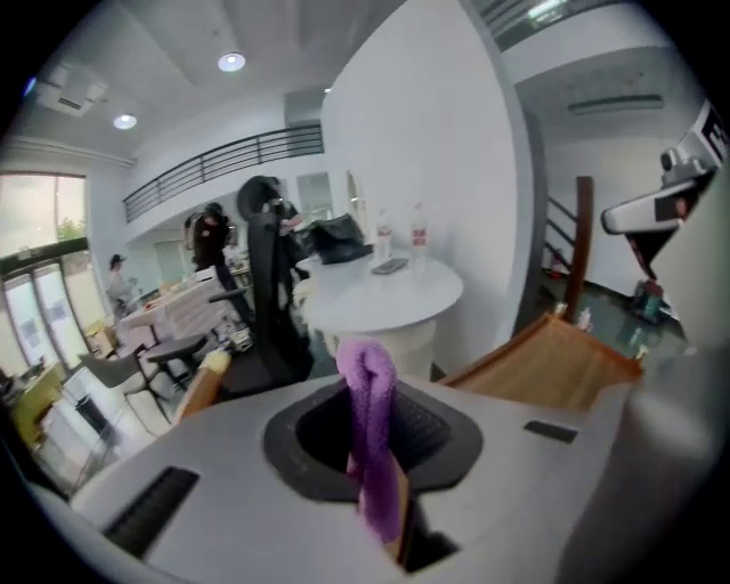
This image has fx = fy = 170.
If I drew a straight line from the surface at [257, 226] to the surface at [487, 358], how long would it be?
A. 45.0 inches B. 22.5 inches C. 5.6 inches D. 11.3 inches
B
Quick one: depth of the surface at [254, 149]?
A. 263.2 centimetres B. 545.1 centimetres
A
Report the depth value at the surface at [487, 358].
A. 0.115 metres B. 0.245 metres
B
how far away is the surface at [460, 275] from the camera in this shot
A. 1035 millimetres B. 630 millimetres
B
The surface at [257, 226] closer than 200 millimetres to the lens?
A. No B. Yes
A
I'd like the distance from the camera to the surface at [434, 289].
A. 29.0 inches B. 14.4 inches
B
